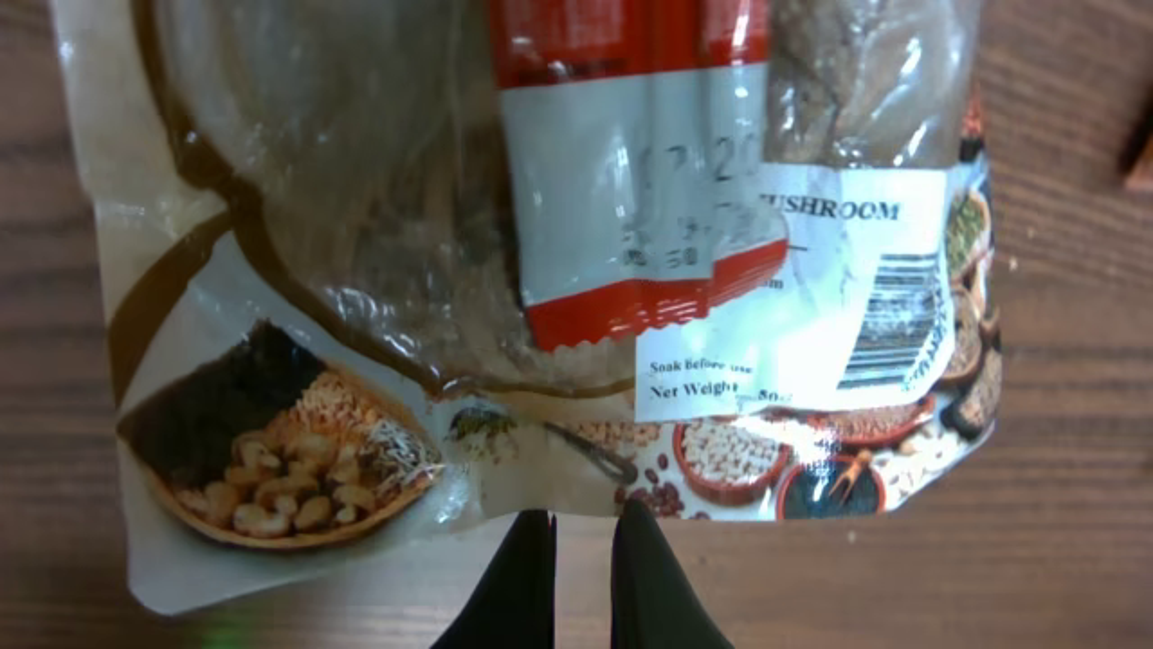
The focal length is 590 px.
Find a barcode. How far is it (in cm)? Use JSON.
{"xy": [907, 296], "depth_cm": 7.8}
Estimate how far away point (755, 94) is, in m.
0.07
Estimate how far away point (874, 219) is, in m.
0.07
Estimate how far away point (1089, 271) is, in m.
0.13
